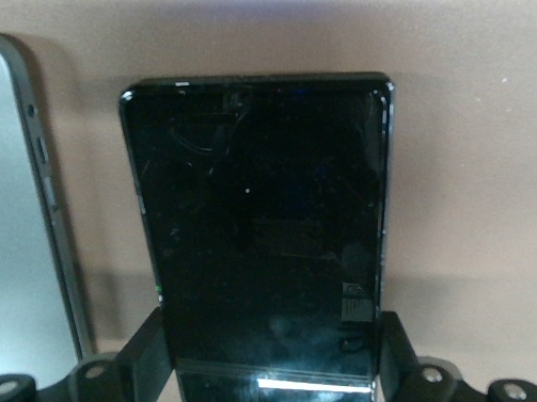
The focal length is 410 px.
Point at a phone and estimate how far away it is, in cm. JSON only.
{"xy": [259, 171], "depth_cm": 11.1}
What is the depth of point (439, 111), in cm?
12.3
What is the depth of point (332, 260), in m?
0.120
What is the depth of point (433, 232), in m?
0.138
